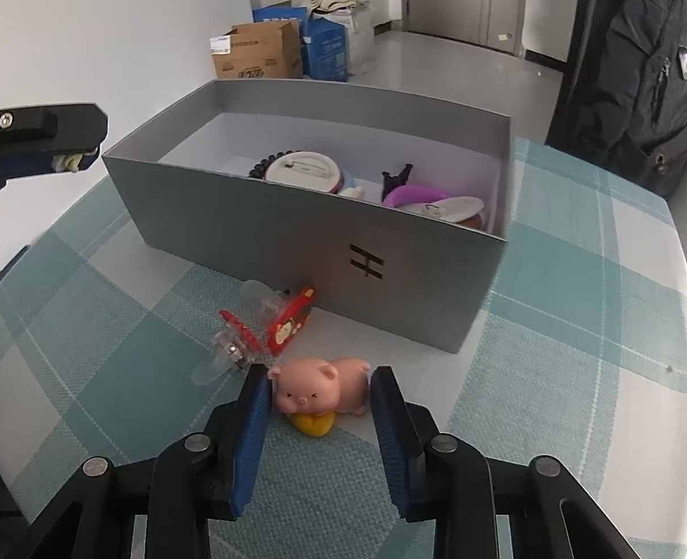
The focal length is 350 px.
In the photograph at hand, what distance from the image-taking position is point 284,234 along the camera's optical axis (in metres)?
0.124

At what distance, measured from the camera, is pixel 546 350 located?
134 mm

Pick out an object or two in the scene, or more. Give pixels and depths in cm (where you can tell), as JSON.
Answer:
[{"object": "grey open box", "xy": [291, 253], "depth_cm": 13.1}, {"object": "bench", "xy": [570, 288], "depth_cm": 15.5}, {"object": "pink pig charm", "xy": [320, 393], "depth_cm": 10.8}, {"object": "clear clip", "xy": [223, 359]}, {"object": "red clip", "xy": [288, 325], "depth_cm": 13.7}]

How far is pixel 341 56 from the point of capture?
48.49 inches

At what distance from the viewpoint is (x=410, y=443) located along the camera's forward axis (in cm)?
8.0

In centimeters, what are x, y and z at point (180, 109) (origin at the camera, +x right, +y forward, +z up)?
(-9.5, 17.5, 10.2)

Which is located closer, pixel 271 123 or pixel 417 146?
pixel 417 146

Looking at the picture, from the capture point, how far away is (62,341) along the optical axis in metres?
0.141

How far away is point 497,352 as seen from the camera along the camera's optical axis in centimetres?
13.6

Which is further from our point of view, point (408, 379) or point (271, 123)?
point (271, 123)

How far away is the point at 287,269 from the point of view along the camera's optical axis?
0.459ft

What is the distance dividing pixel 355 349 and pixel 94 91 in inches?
41.56

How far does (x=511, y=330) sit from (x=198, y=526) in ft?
0.457

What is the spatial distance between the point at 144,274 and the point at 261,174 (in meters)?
0.087

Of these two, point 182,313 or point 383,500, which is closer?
point 383,500

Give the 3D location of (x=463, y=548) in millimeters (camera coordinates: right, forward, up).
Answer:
(22, 46, -48)

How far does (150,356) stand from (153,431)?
0.036 metres

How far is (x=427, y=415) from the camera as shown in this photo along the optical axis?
92mm
